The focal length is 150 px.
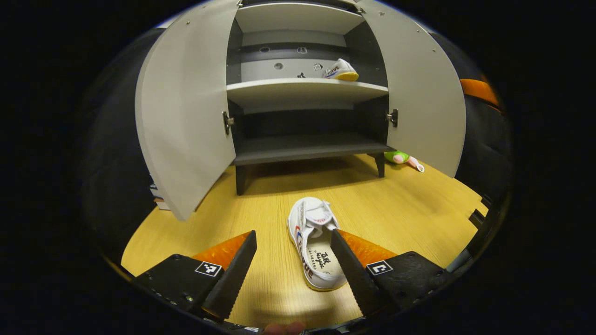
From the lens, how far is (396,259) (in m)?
0.07

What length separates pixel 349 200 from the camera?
0.34 metres

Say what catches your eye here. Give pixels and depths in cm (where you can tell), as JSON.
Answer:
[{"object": "floor shoe", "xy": [314, 251]}, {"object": "open shoe cabinet", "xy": [302, 88], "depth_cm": 32.7}]

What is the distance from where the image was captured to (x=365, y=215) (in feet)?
0.94

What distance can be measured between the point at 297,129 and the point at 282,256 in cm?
49.9

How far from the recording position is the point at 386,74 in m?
0.29

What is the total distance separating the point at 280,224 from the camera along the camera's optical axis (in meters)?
0.29

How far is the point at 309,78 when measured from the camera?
0.919 feet

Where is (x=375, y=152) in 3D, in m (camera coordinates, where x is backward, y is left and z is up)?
(-0.398, -0.236, 0.057)

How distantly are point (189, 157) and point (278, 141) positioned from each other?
336 mm

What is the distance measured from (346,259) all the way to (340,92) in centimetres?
43.4

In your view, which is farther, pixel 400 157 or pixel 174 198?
pixel 400 157

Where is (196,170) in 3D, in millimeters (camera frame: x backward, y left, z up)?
(-177, 141, -2)

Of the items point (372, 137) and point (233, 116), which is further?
point (372, 137)

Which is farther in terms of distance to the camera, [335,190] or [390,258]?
[335,190]

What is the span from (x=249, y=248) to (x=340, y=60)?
454 mm

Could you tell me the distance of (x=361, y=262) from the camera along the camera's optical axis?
81 millimetres

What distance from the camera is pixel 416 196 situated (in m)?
0.31
